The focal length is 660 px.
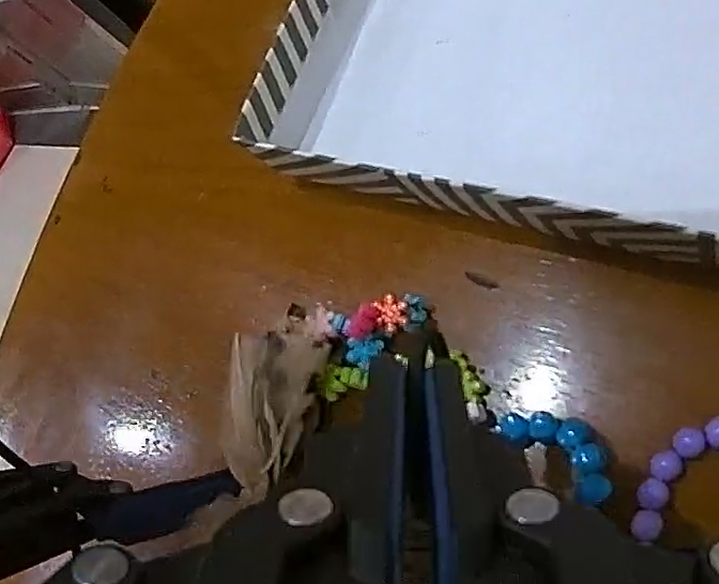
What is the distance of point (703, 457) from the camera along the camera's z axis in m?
0.17

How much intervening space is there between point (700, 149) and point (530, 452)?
0.11m

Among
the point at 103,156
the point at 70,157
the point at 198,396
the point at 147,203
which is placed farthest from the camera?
the point at 70,157

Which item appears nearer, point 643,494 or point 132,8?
point 643,494

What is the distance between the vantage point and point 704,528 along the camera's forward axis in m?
0.16

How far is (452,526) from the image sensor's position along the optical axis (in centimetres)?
8.2

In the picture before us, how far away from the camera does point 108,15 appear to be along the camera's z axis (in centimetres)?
129.0

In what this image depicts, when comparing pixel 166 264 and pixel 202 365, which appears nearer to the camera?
pixel 202 365

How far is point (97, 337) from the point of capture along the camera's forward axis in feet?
1.06

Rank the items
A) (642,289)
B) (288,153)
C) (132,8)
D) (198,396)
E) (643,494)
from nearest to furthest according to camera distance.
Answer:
1. (643,494)
2. (642,289)
3. (288,153)
4. (198,396)
5. (132,8)

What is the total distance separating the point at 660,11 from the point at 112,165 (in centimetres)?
30.8

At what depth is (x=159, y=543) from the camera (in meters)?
0.22

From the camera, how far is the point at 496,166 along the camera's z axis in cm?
23.0

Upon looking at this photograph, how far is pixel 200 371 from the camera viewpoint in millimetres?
278

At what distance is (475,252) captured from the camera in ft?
0.75

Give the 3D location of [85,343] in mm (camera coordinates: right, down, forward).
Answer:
(-146, 31, 328)

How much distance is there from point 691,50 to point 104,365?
29.9 centimetres

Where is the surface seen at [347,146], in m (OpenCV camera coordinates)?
(-0.005, -0.061, 0.271)

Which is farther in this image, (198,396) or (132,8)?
(132,8)

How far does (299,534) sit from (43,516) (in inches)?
6.21

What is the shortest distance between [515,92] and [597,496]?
5.86 inches

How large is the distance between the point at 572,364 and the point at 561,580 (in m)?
0.14

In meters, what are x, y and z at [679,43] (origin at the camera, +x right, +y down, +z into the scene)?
(0.116, -0.088, 0.204)
